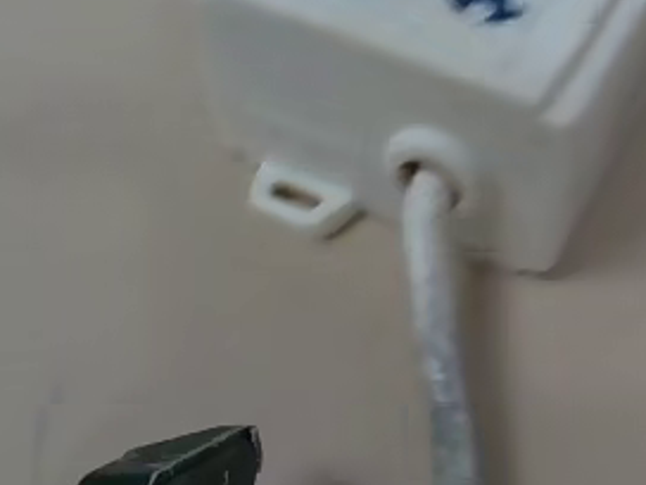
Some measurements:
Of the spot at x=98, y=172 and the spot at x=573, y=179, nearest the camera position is the spot at x=573, y=179.
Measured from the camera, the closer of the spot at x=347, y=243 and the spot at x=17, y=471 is the spot at x=17, y=471.
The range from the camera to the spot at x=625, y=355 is 5.2 inches.
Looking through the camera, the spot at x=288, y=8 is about 5.4 inches away.
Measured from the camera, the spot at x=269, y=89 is 5.8 inches away.
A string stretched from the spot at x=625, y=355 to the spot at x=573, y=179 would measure 1.1 inches.
